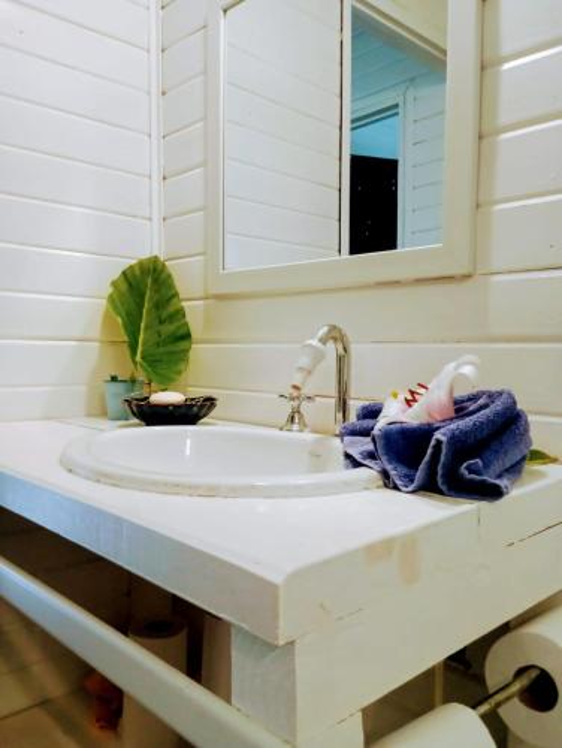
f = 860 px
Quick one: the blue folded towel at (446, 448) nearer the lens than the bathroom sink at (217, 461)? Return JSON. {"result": true}
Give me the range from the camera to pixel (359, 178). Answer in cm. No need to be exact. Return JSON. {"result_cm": 141}
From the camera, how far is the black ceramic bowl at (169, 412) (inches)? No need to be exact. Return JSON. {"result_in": 57}
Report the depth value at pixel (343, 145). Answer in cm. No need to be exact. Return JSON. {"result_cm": 144}
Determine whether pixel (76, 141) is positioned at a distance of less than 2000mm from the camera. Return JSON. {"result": true}
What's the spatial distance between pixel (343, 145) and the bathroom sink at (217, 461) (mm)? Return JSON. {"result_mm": 565}
